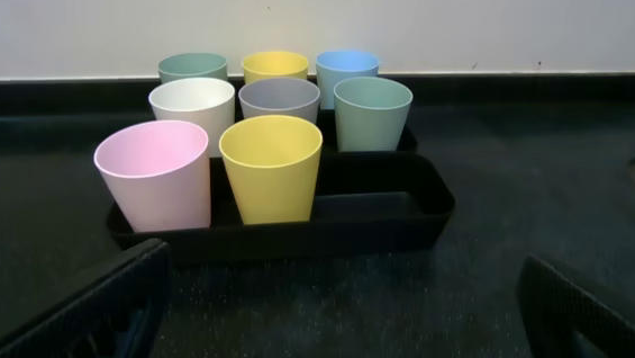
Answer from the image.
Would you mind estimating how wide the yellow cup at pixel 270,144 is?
6.3 centimetres.
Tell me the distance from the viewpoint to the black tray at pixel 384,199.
35.0 centimetres.
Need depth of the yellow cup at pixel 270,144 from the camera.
29.9 centimetres.
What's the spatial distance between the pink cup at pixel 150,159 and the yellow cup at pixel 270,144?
9.3 centimetres.
